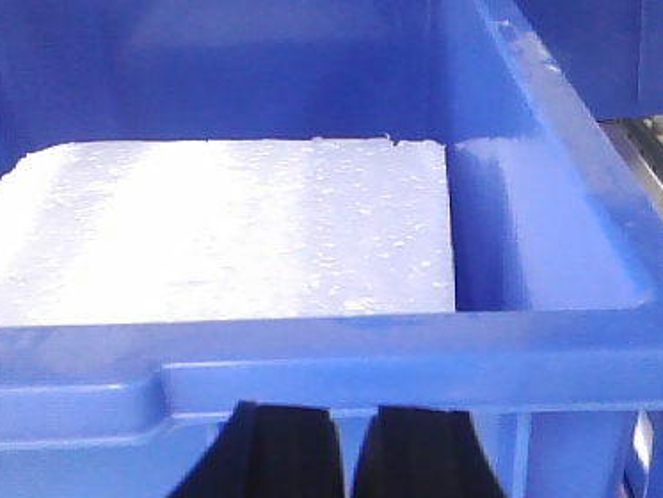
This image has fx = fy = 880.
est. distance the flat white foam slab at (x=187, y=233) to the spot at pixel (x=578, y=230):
23 cm
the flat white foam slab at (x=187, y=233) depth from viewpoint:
41 cm
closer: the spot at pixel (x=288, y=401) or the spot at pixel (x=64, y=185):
the spot at pixel (x=288, y=401)
